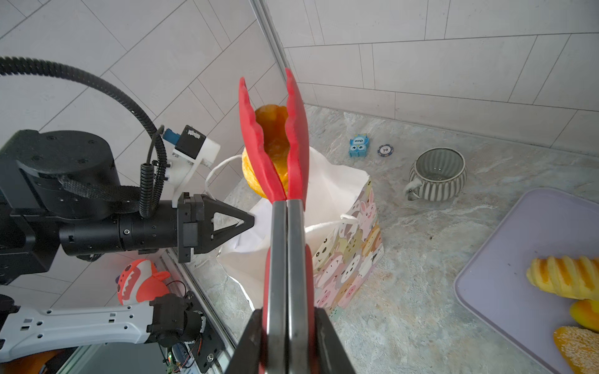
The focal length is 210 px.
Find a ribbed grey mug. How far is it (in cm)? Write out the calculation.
Pixel: (437, 172)
Edge pixels: (435, 147), (435, 200)
Size in the image = 200 − 147 = 53 px
Physical size ≈ 10.7 cm
Distance = focal length × physical size / size in the image = 210 × 10.7 / 53 = 42.4 cm
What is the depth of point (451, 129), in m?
0.556
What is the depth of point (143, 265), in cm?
65.1
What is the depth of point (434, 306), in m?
0.381
